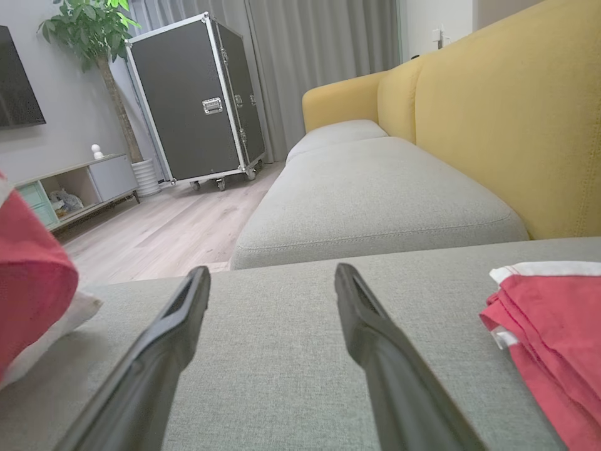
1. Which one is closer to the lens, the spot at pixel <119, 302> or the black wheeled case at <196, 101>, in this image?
spot at pixel <119, 302>
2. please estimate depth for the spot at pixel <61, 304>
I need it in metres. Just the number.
0.245
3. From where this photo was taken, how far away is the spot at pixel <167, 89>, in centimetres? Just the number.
245.7
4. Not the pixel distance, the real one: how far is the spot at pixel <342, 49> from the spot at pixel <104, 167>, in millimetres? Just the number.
2545
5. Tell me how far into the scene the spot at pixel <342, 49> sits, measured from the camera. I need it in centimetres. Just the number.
326.5
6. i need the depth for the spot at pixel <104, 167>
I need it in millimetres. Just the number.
2511
